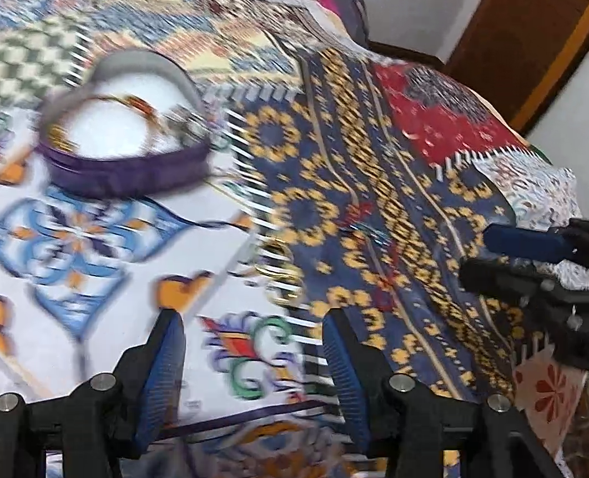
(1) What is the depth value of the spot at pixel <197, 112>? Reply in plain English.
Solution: The spot at pixel <197, 112> is at a depth of 17.8 cm.
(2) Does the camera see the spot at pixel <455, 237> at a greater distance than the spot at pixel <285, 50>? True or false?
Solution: False
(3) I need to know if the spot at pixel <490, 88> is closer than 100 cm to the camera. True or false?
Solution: False
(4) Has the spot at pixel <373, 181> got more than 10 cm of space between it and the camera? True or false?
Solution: True
